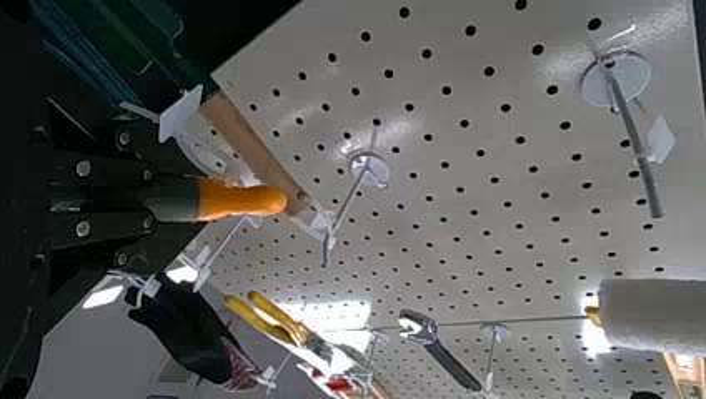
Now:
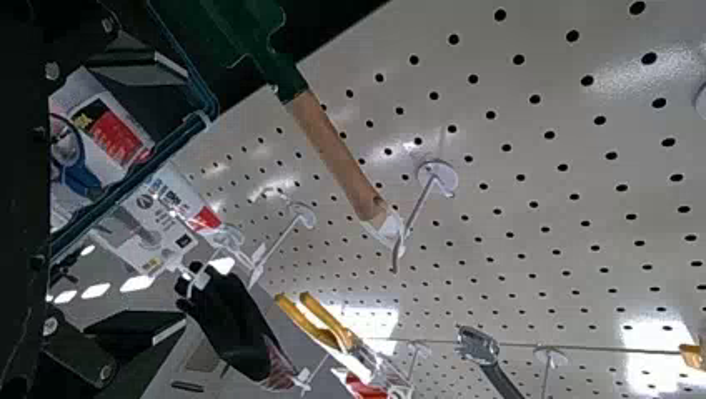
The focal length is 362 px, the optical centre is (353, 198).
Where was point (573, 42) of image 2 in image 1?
[471, 36]
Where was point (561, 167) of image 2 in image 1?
[479, 152]
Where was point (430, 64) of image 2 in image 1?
[348, 61]
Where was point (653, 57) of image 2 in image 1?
[540, 48]
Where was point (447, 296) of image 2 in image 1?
[396, 283]
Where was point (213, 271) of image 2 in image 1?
[165, 278]
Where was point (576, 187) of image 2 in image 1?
[495, 170]
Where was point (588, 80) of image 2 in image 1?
[490, 71]
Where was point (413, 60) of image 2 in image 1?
[332, 58]
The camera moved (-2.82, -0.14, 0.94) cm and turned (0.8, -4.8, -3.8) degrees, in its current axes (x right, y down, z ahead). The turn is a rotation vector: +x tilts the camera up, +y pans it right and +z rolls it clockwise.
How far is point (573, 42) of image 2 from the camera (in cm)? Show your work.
Same point in image 1: (471, 36)
Lens distortion: small
Corrected for the turn = (471, 36) rotated by (-0.8, 4.8, 3.8) degrees = (515, 46)
Parallax in x = 515 - 573 = -58 px
Pixels from centre = 515 - 353 = 162 px
Depth = (focal length * move right - pixels from centre * move ahead) / parallax = (362 * (-2.82) - 162 * 0.94) / (-58) = (-1020.84 - 152.28) / (-58) = -1173.12 / (-58) = 20.2 cm
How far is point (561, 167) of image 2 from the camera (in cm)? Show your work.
Same point in image 1: (479, 152)
Lens distortion: small
Corrected for the turn = (479, 152) rotated by (-0.8, 4.8, 3.8) degrees = (517, 165)
Parallax in x = 517 - 561 = -44 px
Pixels from centre = 517 - 353 = 164 px
Depth = (focal length * move right - pixels from centre * move ahead) / parallax = (362 * (-2.82) - 164 * 0.94) / (-44) = (-1020.84 - 154.16) / (-44) = -1175 / (-44) = 26.7 cm
